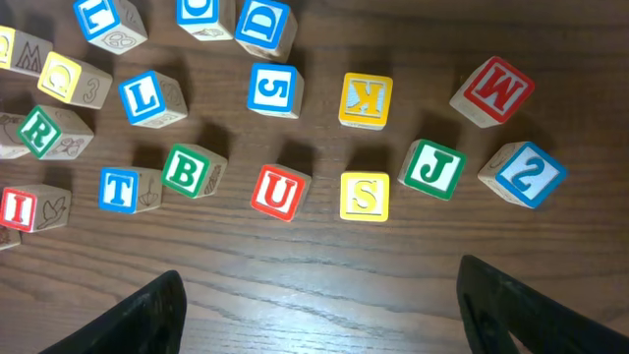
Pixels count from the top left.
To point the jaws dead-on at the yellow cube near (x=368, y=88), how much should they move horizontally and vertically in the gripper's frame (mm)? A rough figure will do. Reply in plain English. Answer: Lining up the fingers on the yellow cube near (x=368, y=88) means moving them 34 millimeters to the right and 38 millimeters up.
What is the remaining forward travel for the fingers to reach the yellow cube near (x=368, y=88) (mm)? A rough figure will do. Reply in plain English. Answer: Along the tool axis, the yellow cube near (x=368, y=88) sits beyond the tool tip by 130 millimeters.
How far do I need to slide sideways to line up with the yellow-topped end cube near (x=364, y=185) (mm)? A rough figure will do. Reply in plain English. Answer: The horizontal offset in the image from the tool tip to the yellow-topped end cube near (x=364, y=185) is 32 millimeters to the right.
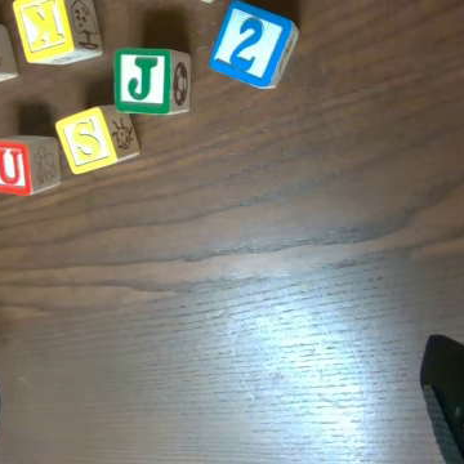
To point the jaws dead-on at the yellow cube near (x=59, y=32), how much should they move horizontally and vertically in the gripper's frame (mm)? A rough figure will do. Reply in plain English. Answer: Lining up the fingers on the yellow cube near (x=59, y=32) means moving them 68 millimeters to the left and 75 millimeters up.
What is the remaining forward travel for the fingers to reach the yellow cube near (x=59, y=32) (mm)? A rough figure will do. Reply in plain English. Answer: Along the tool axis, the yellow cube near (x=59, y=32) sits beyond the tool tip by 157 millimeters.
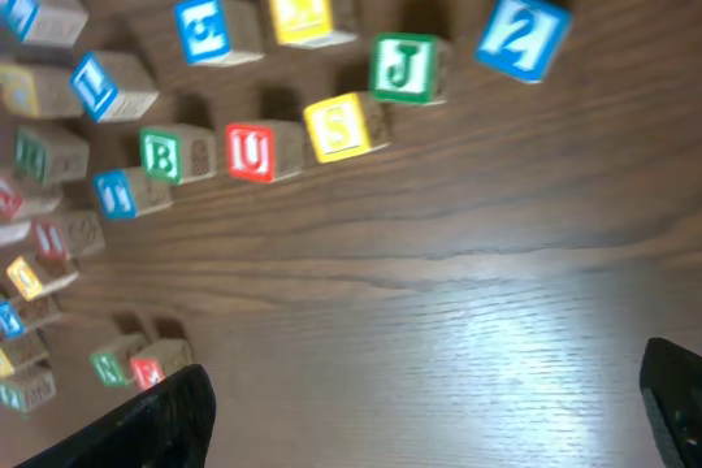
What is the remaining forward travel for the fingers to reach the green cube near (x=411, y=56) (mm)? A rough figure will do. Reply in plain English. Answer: Along the tool axis, the green cube near (x=411, y=56) sits beyond the tool tip by 137 millimeters.
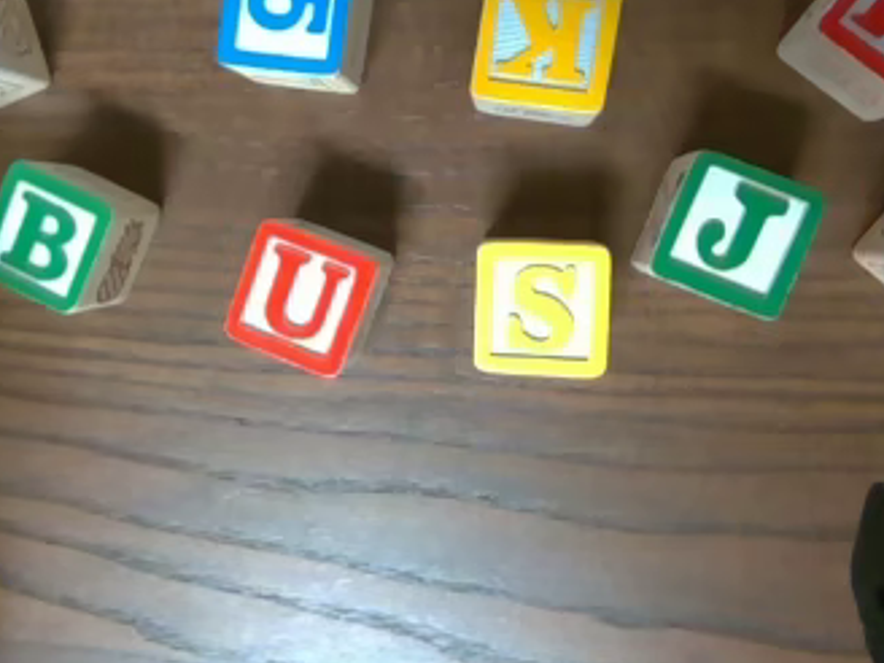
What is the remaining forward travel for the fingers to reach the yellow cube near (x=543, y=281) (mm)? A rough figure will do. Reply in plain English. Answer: Along the tool axis, the yellow cube near (x=543, y=281) sits beyond the tool tip by 107 millimeters.
